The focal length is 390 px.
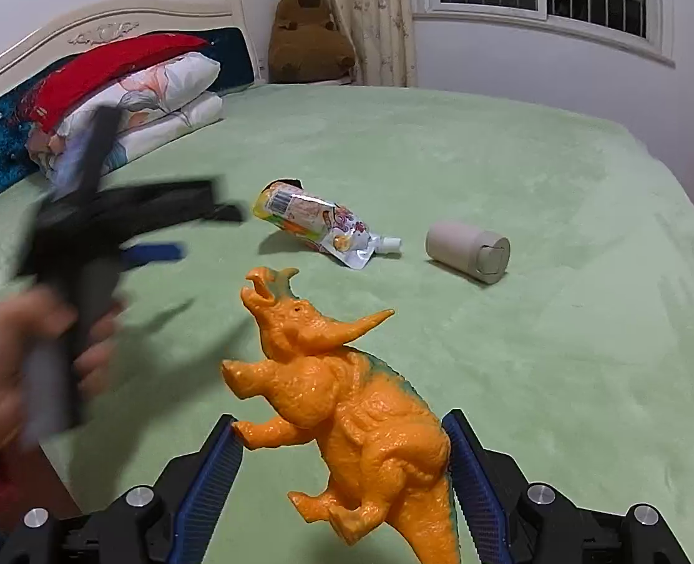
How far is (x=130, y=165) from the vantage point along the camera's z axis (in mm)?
1003

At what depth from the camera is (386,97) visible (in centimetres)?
137.8

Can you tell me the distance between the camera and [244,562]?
0.163m

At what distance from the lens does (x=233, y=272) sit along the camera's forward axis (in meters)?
0.409

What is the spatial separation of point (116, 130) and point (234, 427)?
0.216 metres

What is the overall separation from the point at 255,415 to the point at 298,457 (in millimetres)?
47

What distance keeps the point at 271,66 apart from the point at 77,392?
235.5cm

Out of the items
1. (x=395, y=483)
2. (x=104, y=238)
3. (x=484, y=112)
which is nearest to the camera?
(x=395, y=483)

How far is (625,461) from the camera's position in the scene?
0.185 metres

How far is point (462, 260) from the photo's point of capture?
357mm

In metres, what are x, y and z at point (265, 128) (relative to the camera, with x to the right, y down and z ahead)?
(-0.238, -0.462, 1.066)

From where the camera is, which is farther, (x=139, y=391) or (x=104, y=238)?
(x=139, y=391)

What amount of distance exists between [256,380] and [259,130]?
1.097 metres

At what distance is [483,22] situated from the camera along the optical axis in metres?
1.728

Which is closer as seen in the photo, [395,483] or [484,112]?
[395,483]

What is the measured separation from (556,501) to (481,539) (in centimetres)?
1.9

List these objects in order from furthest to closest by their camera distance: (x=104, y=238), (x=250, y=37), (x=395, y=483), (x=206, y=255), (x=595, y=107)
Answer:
1. (x=250, y=37)
2. (x=595, y=107)
3. (x=206, y=255)
4. (x=104, y=238)
5. (x=395, y=483)

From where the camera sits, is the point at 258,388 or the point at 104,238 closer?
the point at 258,388

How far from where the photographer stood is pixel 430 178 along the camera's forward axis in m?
0.606

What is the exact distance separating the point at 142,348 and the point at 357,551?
25.8 centimetres

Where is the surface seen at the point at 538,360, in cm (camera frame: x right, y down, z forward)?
(15.1, 5.8, 27.0)

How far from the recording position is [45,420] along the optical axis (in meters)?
0.149

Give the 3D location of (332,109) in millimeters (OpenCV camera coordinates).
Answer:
(-45, -585, 1209)
